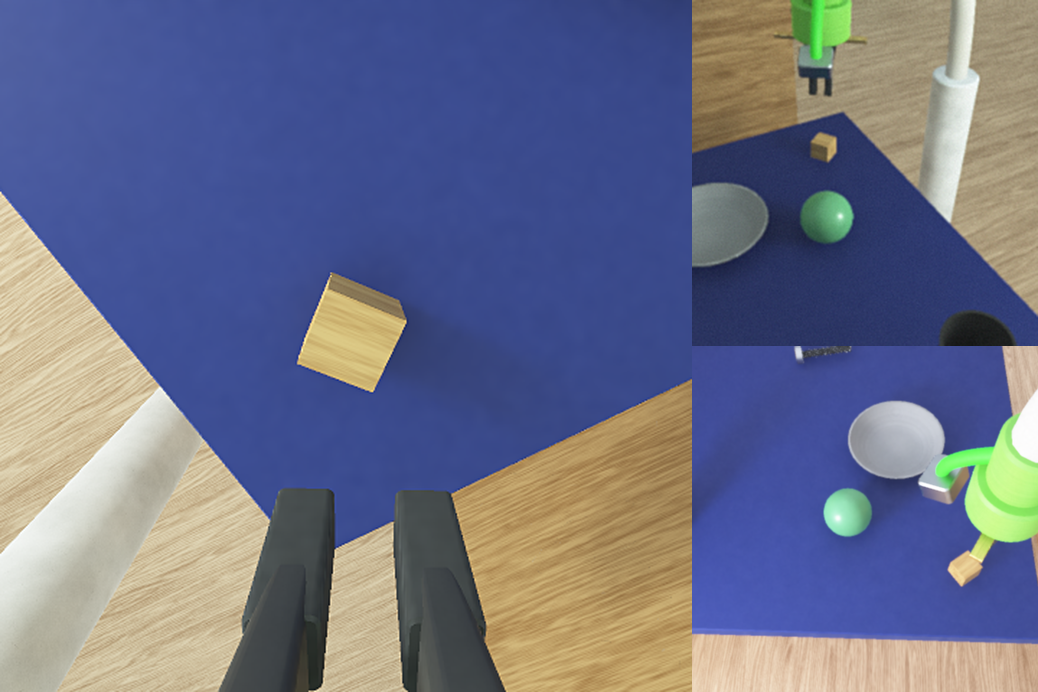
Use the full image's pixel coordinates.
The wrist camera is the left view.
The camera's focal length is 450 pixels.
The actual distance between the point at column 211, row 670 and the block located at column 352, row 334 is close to 139.1 cm.
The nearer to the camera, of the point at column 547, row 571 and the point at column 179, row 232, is the point at column 179, row 232.
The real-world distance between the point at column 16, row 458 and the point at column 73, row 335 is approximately 32.9 cm.
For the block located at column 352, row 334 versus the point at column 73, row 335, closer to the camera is the block located at column 352, row 334.
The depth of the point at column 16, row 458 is 97.8 cm.
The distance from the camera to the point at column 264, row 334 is 18.8 cm.
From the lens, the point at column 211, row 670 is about 119.3 cm away.
